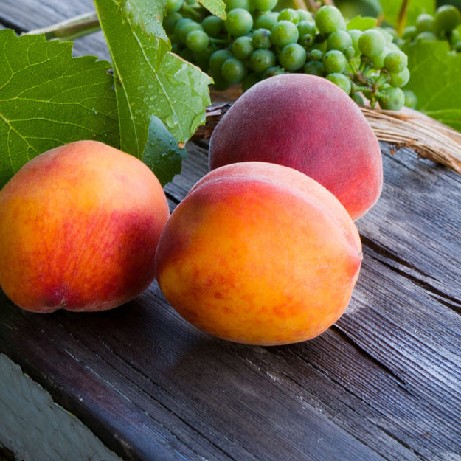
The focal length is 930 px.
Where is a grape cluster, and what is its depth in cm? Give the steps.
Location: (283, 42)
Opposite edges: (168, 11), (407, 73)
Apparent size = √((407 − 168)² + (73 − 11)²) = 247 px
Physical size ≈ 11.0 cm
Depth = focal length × physical size / apparent size = 930 × 11.0 / 247 = 41.4 cm
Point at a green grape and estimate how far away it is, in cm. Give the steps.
Location: (329, 20)
Opposite edges: (316, 13), (345, 27)
Apparent size = √((345 − 316)² + (27 − 13)²) = 32 px
Physical size ≈ 1.4 cm
Depth = focal length × physical size / apparent size = 930 × 1.4 / 32 = 40.7 cm
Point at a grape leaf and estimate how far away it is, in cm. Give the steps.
Location: (436, 80)
Opposite edges: (423, 41), (458, 130)
Apparent size = √((458 − 423)² + (130 − 41)²) = 96 px
Physical size ≈ 4.7 cm
Depth = focal length × physical size / apparent size = 930 × 4.7 / 96 = 45.5 cm
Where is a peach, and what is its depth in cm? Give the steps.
Location: (259, 256)
Opposite edges: (157, 248), (361, 262)
Apparent size = √((361 − 157)² + (262 − 248)²) = 204 px
Physical size ≈ 6.6 cm
Depth = focal length × physical size / apparent size = 930 × 6.6 / 204 = 30.1 cm
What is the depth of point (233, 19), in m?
0.414
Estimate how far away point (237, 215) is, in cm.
30.0
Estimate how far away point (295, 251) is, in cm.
29.7
